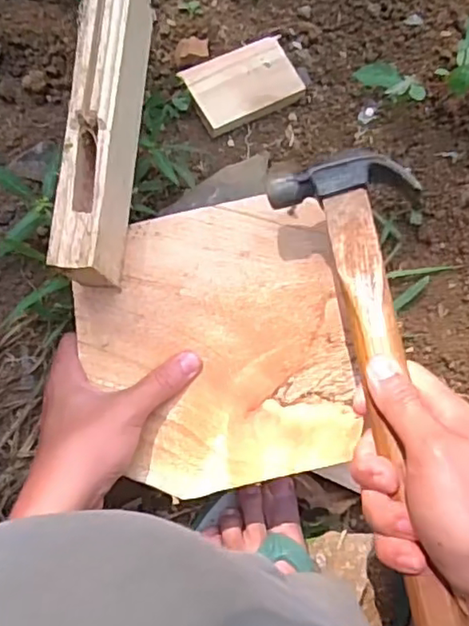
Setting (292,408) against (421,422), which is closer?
(421,422)

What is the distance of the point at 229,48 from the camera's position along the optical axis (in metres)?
0.582

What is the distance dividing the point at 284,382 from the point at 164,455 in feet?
0.314

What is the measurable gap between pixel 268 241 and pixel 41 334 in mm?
196

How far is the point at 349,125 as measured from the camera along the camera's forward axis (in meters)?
0.567

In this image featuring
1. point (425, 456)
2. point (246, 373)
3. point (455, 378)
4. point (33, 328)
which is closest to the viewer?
point (425, 456)

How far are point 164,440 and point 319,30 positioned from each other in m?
0.421

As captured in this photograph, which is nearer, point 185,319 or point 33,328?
point 185,319

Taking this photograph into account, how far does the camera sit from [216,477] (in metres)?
0.411

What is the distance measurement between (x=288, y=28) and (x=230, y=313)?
325 mm

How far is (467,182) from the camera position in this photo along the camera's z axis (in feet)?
1.753

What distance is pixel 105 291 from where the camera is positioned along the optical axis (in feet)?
1.453

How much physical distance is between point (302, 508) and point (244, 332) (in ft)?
0.570

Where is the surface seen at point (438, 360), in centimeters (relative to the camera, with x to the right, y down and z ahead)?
(18.0, 4.2, 53.3)

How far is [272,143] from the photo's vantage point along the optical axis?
0.558 metres

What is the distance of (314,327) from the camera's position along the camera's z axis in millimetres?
425

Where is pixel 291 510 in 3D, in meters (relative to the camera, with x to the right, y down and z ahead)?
(0.046, 0.160, 0.492)

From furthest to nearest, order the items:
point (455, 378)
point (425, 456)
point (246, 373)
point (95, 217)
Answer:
point (455, 378) → point (246, 373) → point (95, 217) → point (425, 456)

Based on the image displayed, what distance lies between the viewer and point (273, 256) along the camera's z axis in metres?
0.438

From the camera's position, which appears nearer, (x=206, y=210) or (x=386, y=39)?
(x=206, y=210)

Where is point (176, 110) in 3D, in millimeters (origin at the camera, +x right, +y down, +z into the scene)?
(-53, -184, 554)

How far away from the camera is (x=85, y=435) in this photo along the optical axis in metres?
0.376

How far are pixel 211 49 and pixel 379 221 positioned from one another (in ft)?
0.758
